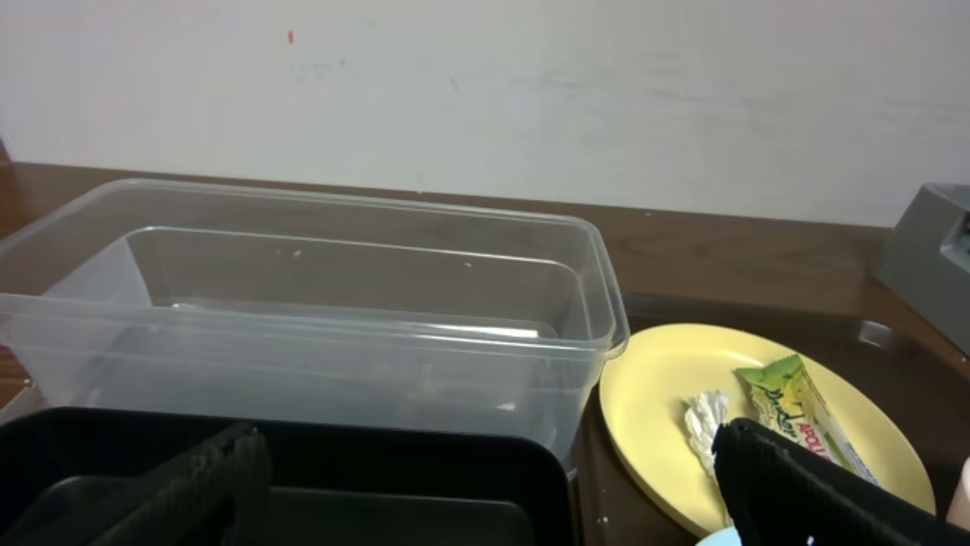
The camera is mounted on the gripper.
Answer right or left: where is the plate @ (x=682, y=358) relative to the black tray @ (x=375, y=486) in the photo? Right
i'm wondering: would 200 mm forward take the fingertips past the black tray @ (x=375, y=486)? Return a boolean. True
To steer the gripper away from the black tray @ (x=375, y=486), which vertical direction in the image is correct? Up
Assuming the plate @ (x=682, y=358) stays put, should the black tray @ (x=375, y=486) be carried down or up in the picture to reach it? Up
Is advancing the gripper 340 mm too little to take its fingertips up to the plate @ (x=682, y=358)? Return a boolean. False
